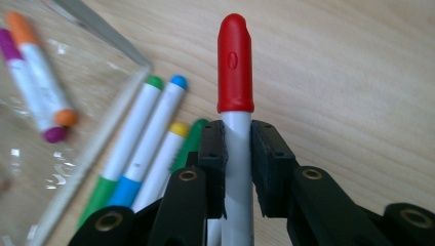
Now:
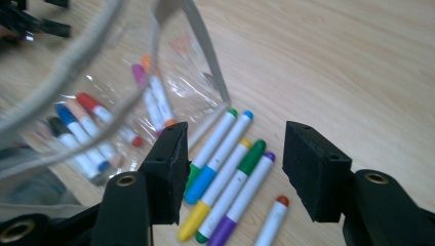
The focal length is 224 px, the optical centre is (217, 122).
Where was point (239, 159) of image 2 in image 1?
[171, 156]
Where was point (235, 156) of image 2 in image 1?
[165, 152]
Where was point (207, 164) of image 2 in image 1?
[124, 174]
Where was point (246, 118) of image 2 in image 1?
[176, 88]
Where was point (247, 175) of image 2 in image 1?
hidden
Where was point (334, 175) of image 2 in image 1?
on the gripper
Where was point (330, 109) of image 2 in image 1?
[306, 49]
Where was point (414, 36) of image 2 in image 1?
out of view
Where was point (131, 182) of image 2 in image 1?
on the gripper
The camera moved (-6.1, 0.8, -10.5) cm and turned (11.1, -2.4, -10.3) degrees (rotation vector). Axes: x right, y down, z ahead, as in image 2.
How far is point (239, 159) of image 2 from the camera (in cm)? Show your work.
In image 1: (171, 156)
Lens distortion: small
Corrected for the turn = (171, 156) rotated by (-11.1, 2.4, 10.3) degrees = (169, 193)
Disparity in x = 169 - 239 = -70 px
Pixels from centre = 169 - 217 = -48 px
Depth = (focal length * move right - pixels from centre * move ahead) / disparity = (224 * (-6.1) - (-48) * (-10.5)) / (-70) = (-1366.4 - 504) / (-70) = -1870.4 / (-70) = 26.7 cm
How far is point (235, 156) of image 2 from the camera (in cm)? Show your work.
In image 1: (165, 152)
Lens distortion: small
Corrected for the turn = (165, 152) rotated by (-11.1, 2.4, 10.3) degrees = (164, 188)
Disparity in x = 164 - 235 = -71 px
Pixels from centre = 164 - 217 = -53 px
Depth = (focal length * move right - pixels from centre * move ahead) / disparity = (224 * (-6.1) - (-53) * (-10.5)) / (-71) = (-1366.4 - 556.5) / (-71) = -1922.9 / (-71) = 27.1 cm
